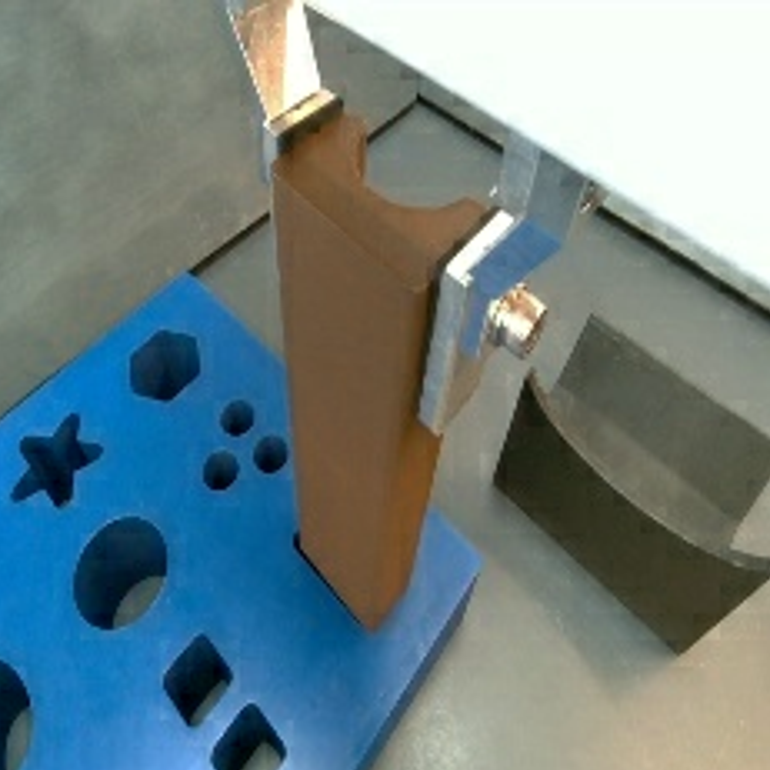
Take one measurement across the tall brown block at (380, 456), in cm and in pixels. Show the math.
Physical size ≈ 13.4 cm
Edges: (380, 198), (380, 618)
Apparent size = 618 - 198 = 420 px
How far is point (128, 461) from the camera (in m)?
0.264
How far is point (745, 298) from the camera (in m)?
0.388
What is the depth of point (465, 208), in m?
0.122
